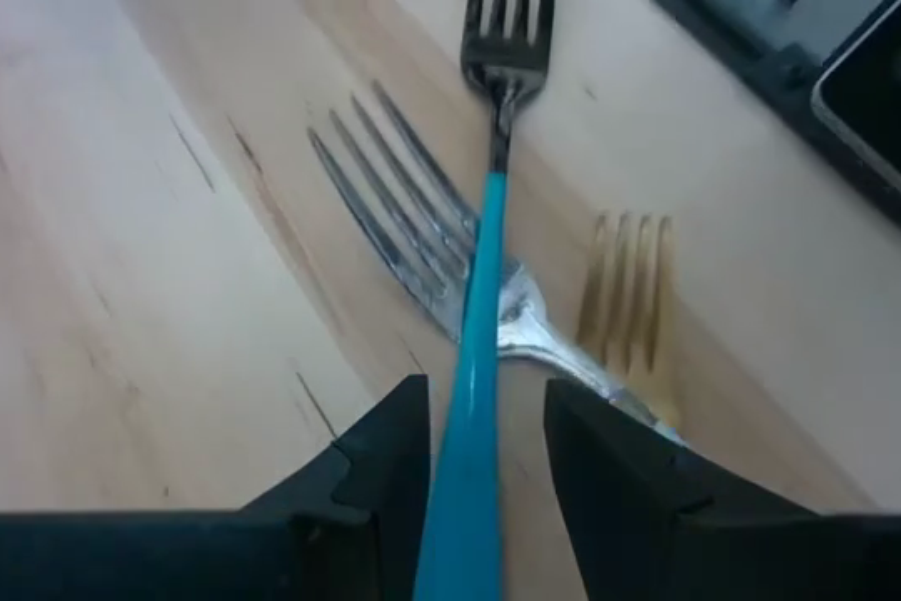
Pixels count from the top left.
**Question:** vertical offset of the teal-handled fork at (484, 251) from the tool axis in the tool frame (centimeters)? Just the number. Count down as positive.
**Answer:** -2.4

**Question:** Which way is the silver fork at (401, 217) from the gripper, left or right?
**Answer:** left

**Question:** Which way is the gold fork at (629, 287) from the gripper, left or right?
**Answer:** right

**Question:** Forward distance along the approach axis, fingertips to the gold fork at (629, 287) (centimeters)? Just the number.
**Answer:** 2.8

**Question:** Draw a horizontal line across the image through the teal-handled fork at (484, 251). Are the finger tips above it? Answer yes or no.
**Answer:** no

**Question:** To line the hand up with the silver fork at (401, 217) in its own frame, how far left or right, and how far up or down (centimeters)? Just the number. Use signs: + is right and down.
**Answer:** [-2.0, -3.0]

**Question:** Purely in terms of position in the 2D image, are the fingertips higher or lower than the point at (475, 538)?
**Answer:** higher

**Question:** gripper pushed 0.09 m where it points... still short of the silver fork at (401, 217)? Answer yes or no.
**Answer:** no

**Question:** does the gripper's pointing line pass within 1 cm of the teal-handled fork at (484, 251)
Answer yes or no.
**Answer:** no

